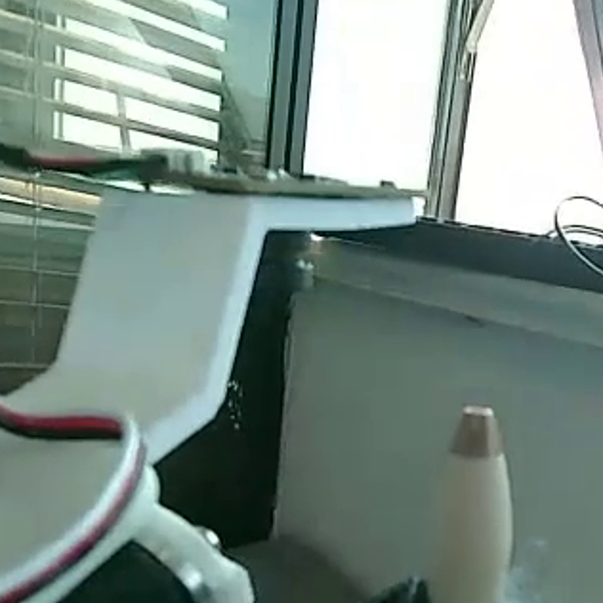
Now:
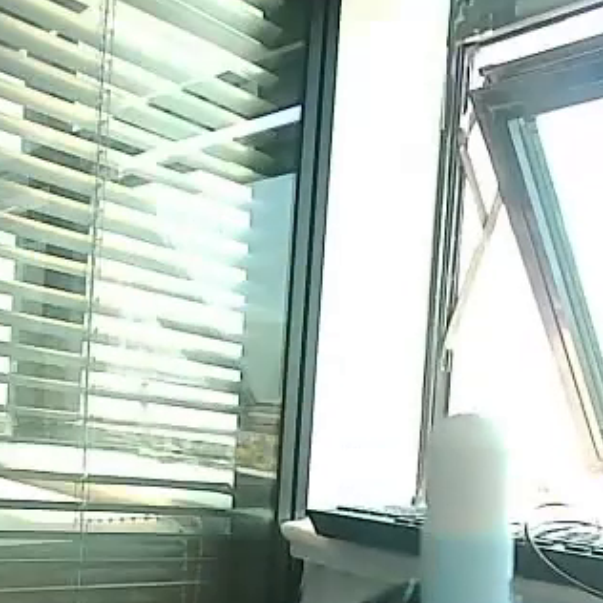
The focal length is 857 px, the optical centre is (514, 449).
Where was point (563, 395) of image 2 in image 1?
[599, 140]
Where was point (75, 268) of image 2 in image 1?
out of view
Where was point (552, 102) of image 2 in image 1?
out of view
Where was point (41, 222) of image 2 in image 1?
out of view
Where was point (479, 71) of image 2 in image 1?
out of view
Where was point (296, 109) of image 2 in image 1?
out of view
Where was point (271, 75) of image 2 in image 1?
out of view
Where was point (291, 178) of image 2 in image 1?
out of view
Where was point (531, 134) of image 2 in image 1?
out of view
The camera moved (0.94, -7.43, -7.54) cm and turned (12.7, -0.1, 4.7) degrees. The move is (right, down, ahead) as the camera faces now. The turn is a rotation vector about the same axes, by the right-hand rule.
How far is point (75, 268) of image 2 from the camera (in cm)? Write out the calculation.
Match in image 1: out of view, so can't triangulate
Depth by eye ≈ 72.2 cm
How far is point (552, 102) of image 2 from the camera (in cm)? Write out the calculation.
Match in image 1: out of view, so can't triangulate
Depth by eye ≈ 98.2 cm
